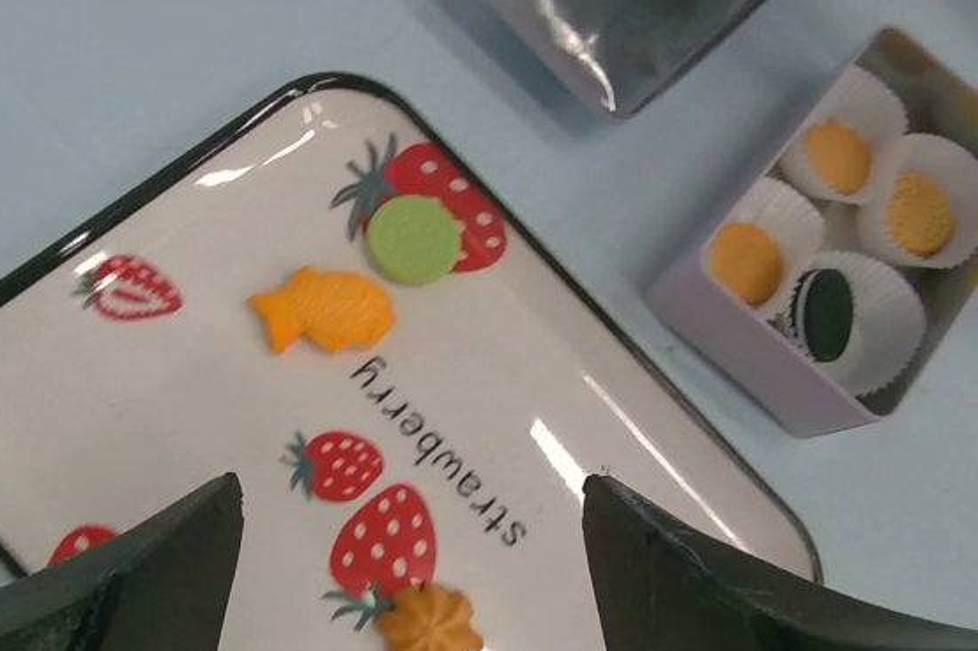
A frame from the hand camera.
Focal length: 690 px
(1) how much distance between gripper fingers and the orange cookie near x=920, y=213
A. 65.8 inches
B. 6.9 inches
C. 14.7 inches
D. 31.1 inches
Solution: C. 14.7 inches
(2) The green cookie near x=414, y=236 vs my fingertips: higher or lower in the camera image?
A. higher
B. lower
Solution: A. higher
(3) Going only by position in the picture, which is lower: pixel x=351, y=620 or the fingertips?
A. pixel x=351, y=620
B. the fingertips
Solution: A. pixel x=351, y=620
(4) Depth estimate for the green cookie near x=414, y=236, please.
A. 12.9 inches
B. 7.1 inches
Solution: A. 12.9 inches
